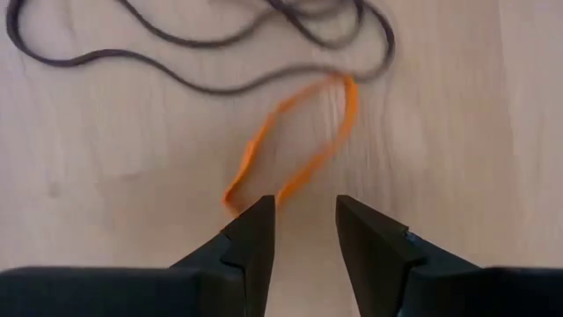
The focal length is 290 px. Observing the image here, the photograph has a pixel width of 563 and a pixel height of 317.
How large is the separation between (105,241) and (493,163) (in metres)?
0.18

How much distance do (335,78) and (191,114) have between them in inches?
2.46

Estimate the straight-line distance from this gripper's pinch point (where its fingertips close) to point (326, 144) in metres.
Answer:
0.03

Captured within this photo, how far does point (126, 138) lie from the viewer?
0.372 ft

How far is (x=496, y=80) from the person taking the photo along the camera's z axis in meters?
0.13

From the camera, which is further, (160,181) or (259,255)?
(160,181)

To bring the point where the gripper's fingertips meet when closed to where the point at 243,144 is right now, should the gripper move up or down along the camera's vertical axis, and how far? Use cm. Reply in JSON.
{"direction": "up", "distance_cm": 2.6}

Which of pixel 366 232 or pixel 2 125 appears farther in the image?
pixel 2 125

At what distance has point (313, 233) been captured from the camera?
0.413ft

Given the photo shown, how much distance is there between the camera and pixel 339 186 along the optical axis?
126 mm

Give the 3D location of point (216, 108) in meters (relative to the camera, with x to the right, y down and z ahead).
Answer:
(-0.028, -0.022, 0.117)

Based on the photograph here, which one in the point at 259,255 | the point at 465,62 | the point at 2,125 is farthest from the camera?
the point at 465,62

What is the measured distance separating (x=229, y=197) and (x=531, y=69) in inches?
6.09

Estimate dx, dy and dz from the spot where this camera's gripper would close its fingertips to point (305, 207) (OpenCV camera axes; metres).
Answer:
(-0.001, 0.001, 0.015)

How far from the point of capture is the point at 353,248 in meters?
0.09

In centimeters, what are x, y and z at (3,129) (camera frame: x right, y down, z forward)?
(-10.7, -1.2, 10.7)

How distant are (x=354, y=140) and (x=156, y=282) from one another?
106 mm

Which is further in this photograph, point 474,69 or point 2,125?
point 474,69

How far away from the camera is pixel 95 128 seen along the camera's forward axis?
112mm

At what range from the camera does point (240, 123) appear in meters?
0.12

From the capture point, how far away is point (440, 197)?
0.436 feet

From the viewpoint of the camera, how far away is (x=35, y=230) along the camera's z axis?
11.1cm

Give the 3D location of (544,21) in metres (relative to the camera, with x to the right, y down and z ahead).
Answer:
(0.124, -0.066, 0.135)

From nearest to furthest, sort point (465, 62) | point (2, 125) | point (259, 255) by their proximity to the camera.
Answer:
point (259, 255), point (2, 125), point (465, 62)

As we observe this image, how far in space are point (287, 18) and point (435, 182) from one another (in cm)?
9.9

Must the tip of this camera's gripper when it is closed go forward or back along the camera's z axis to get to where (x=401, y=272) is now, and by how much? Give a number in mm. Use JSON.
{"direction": "back", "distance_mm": 46}
